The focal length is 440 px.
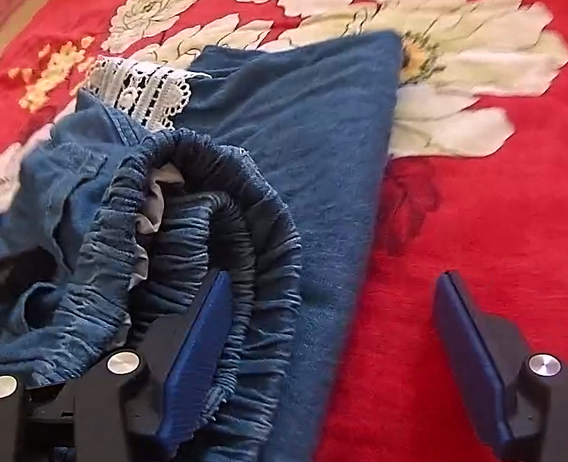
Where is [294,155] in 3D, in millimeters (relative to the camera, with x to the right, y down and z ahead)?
(4, -28, 157)

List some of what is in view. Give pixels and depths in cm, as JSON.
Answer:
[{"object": "elastic waistband", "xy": [261, 264], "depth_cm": 12.6}]

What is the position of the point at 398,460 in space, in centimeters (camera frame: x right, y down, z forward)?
(2.9, 6.4, 10.5)

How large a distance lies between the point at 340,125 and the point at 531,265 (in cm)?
8.3

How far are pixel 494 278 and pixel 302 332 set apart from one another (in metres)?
0.060

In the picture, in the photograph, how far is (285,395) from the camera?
4.62 inches

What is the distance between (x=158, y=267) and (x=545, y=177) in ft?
0.430

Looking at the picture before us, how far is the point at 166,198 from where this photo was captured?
0.121 m

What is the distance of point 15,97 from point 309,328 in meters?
0.400

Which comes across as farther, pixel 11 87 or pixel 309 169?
pixel 11 87

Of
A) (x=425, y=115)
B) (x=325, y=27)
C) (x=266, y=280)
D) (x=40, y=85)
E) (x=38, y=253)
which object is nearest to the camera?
(x=266, y=280)

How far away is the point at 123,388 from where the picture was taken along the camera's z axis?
0.243 feet

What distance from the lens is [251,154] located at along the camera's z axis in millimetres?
166

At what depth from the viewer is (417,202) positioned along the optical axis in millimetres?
146

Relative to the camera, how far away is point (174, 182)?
0.121m

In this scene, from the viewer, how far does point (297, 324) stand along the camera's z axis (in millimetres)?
126

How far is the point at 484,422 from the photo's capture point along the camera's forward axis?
0.240 ft

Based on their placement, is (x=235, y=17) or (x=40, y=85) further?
(x=40, y=85)
